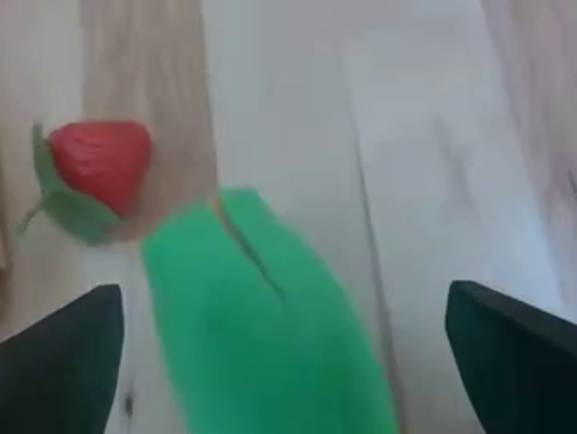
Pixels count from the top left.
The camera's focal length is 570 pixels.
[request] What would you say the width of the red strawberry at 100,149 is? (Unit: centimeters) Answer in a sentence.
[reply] A grasp on the red strawberry at 100,149 requires a jaw opening of about 3.1 cm.
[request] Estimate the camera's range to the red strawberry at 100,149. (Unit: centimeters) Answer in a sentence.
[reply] In camera coordinates, the red strawberry at 100,149 has a depth of 16.3 cm.
